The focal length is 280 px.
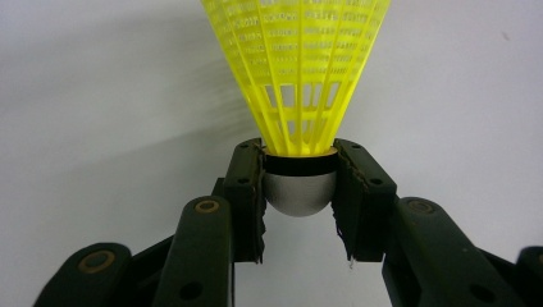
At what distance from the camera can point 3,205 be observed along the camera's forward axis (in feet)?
0.356

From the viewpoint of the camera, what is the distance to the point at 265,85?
0.069 meters

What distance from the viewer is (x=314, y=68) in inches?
2.54

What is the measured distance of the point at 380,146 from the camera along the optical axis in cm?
14.4

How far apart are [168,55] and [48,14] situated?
1.96 inches

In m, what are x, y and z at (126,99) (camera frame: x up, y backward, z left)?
(0.024, -0.120, 0.063)

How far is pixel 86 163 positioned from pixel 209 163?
50 mm

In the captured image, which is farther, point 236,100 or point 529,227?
point 529,227

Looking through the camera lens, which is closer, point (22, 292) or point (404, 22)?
point (22, 292)

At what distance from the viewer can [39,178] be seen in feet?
0.366

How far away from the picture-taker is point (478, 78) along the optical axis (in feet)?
0.522

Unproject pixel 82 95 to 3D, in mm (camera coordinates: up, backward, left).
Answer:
(25, -116, 80)

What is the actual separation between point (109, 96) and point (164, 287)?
0.331 ft

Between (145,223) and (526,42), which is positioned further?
(526,42)

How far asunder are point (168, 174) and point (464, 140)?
15.8 centimetres

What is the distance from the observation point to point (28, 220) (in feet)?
0.361

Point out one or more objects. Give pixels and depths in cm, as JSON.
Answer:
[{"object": "rounded grey-white cap", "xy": [300, 195], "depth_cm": 8.1}]

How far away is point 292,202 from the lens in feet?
0.275
